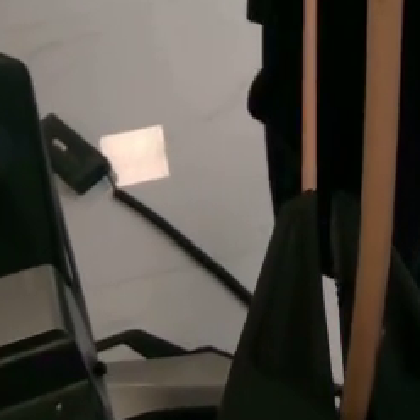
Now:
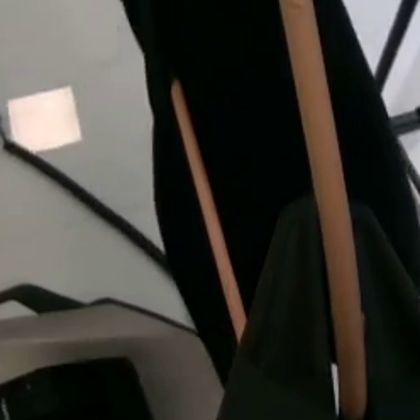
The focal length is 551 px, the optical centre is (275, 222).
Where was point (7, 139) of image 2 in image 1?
[116, 187]
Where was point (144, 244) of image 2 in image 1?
[239, 290]
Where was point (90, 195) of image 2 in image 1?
[191, 242]
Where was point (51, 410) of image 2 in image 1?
out of view
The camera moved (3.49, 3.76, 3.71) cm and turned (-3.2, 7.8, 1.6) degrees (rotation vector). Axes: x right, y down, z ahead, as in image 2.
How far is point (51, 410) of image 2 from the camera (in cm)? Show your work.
Match in image 1: out of view, so can't triangulate
Depth ≈ 73.5 cm
